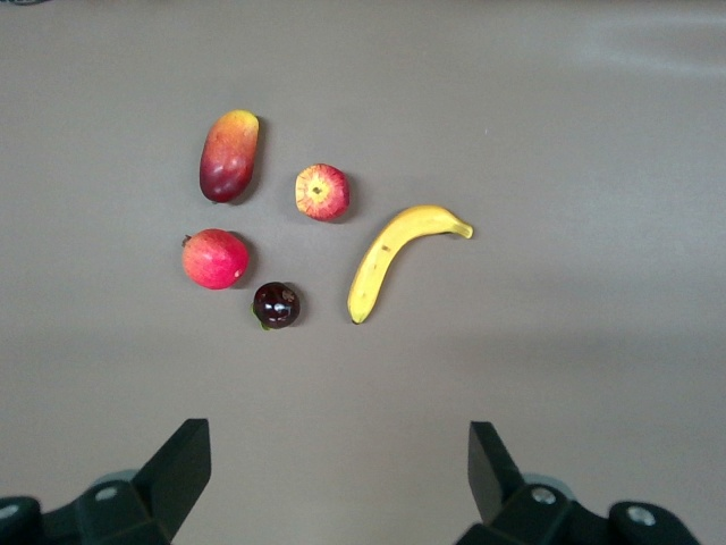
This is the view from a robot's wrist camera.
With the gripper as reference, the apple located at (321, 184) sits to the left.
To be aimed dead at the banana located at (422, 220), I should move in my camera view up.
To grasp the banana located at (422, 220), the jaws have to slide right.
The banana located at (422, 220) is at a depth of 54 centimeters.
Counting only the direction the gripper points, the apple located at (321, 184) is ahead of the jaw tips by 37 centimeters.
